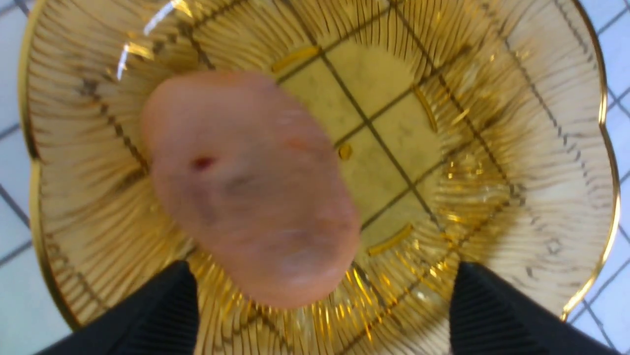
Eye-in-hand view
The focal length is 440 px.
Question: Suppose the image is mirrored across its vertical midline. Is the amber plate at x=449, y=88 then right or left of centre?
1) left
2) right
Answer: 1

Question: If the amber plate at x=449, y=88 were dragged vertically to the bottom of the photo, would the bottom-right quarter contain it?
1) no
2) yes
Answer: 2

